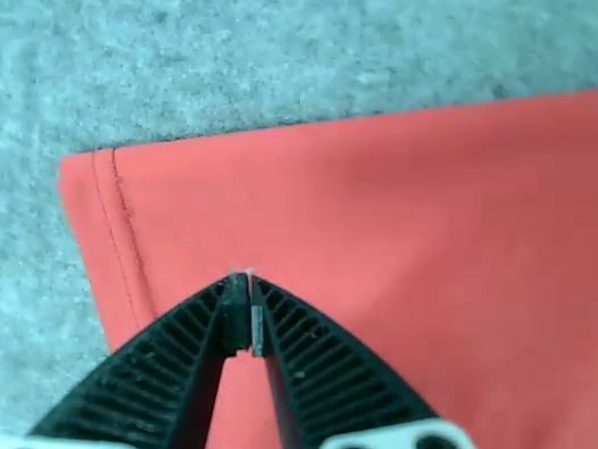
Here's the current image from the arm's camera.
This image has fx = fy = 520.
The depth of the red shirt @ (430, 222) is 186mm.
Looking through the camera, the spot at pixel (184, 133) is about 179mm away.
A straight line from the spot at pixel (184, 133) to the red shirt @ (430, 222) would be 92mm long.
